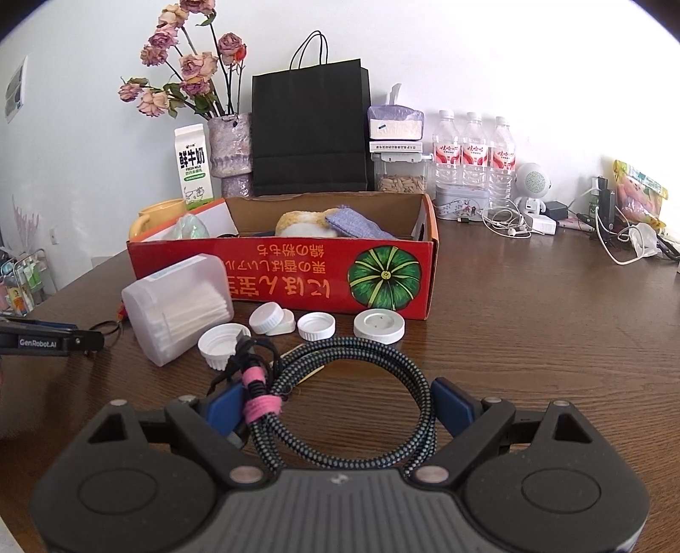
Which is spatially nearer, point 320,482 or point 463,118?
point 320,482

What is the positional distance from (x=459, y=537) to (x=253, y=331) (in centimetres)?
23.5

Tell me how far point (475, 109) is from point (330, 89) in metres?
0.317

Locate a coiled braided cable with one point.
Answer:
(361,383)

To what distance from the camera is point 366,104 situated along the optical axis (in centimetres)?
52.9

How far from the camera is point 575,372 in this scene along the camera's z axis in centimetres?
18.8

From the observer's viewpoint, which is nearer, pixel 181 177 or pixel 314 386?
pixel 314 386

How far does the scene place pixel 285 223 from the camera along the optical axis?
33.0cm

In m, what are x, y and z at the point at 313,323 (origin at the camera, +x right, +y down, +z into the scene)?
(-0.022, 0.013, 0.255)

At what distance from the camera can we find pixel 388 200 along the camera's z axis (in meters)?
0.427

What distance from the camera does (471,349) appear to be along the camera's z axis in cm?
22.5

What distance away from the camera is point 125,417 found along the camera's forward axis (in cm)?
6.9

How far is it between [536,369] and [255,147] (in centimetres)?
65.9

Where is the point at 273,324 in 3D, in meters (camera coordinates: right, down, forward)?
(-0.053, 0.014, 0.246)

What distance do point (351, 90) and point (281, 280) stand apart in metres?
0.460

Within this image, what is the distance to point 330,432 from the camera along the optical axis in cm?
16.8

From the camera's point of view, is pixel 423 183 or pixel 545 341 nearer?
pixel 545 341

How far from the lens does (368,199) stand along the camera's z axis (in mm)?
432
